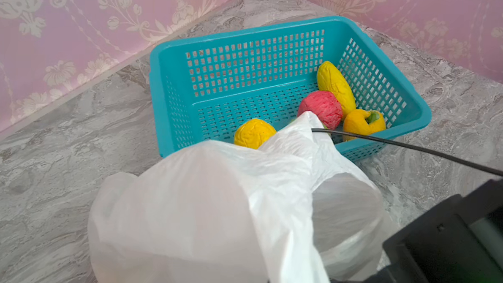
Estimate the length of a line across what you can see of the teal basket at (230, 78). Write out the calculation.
True size ~ 36.3 cm
Edges: (151, 94), (402, 74)
Size in the image = sqrt((402 - 151)**2 + (94 - 74)**2) = 252 px
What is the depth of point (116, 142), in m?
0.45
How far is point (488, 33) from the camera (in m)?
0.64
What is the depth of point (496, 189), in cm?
15.1
